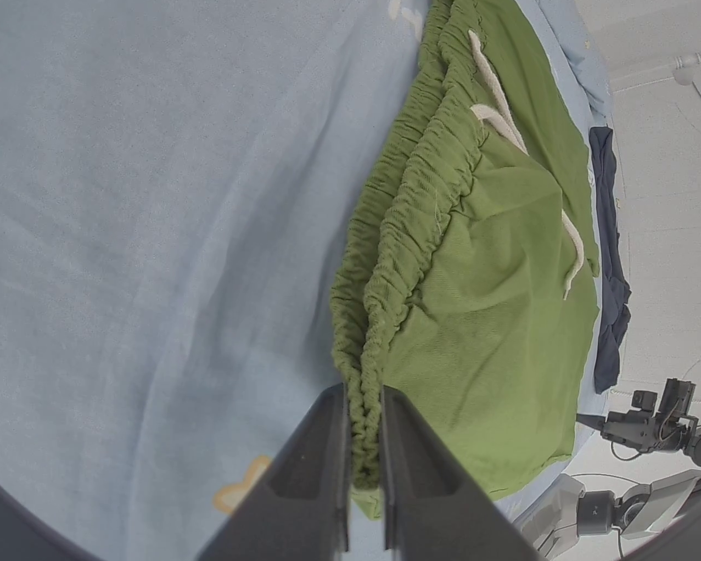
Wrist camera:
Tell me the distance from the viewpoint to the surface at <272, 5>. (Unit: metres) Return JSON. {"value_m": 0.08}
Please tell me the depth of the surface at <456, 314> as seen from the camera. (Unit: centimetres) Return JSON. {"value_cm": 11}
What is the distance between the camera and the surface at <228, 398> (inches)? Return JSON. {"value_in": 3}
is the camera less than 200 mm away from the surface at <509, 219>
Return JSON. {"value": true}
